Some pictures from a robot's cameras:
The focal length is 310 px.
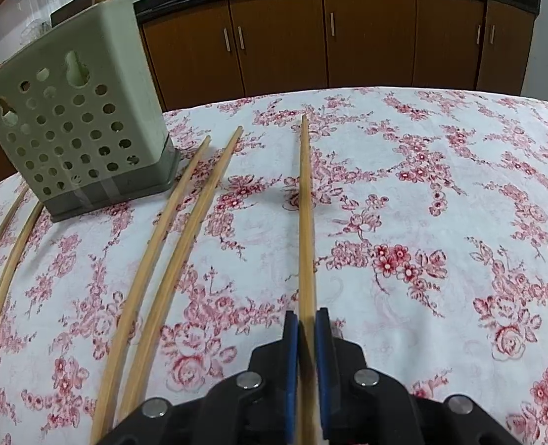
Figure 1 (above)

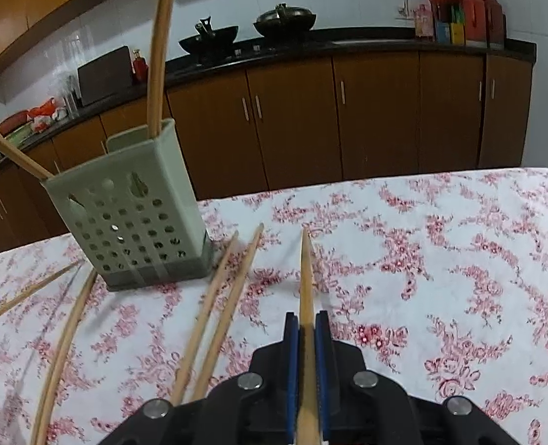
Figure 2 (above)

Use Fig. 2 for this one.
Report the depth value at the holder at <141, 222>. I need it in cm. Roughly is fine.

25

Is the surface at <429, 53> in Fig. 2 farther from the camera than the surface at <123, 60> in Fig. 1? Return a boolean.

True

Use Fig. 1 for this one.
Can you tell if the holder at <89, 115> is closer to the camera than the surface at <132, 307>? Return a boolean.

False

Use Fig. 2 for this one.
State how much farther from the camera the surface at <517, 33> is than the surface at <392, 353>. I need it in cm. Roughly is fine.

89

